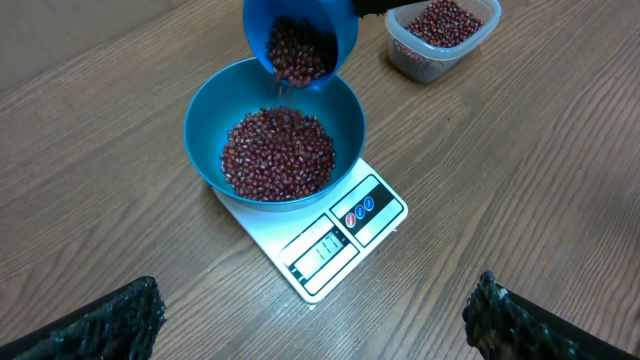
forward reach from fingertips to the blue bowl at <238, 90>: 0.284 m.
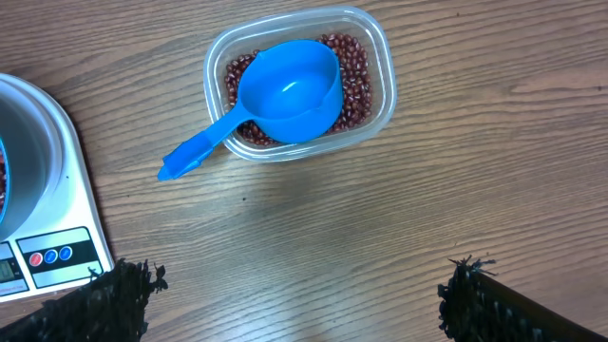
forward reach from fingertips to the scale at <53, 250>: 0.169 m.
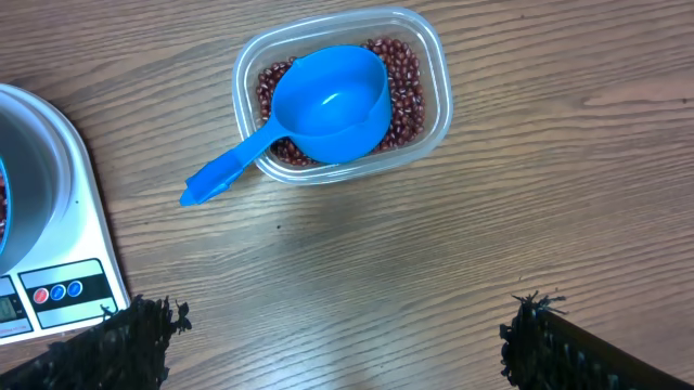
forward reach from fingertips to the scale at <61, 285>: 0.169 m.
